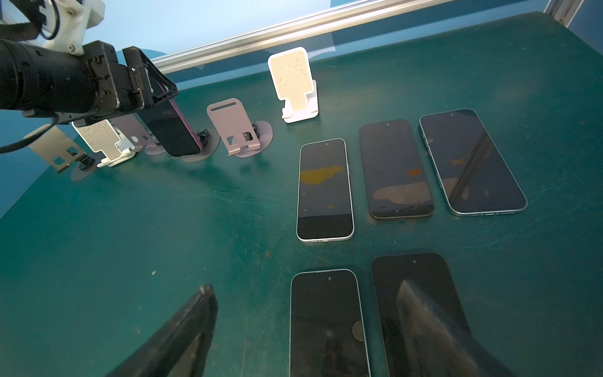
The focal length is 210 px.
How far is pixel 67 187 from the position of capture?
46.9 cm

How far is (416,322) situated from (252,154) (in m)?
0.331

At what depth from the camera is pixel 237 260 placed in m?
0.270

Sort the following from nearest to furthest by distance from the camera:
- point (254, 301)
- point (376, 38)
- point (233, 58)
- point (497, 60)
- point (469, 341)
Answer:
point (469, 341) < point (254, 301) < point (497, 60) < point (376, 38) < point (233, 58)

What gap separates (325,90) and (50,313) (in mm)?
537

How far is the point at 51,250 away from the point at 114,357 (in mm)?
264

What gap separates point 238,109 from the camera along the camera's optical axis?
0.318 m

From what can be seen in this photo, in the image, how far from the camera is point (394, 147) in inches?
11.70

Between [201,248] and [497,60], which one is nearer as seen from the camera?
[201,248]

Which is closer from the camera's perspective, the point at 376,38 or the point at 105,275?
the point at 105,275

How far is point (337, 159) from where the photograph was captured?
0.317 metres

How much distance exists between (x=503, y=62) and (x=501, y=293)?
0.346m

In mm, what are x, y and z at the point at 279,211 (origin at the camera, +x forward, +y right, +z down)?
(295, -33, 50)

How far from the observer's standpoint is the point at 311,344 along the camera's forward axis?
198 millimetres

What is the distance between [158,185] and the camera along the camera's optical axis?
39.4 centimetres

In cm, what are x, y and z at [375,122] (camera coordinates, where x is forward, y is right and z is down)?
(34.3, 11.6, -7.7)

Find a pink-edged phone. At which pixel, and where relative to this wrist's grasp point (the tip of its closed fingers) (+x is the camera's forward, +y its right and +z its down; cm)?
[173, 130], offset (25.1, -21.1, -11.5)

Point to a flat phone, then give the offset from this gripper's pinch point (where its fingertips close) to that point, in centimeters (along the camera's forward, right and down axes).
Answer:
[326, 323], offset (11.0, 2.3, 8.5)

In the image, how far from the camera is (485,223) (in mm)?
222
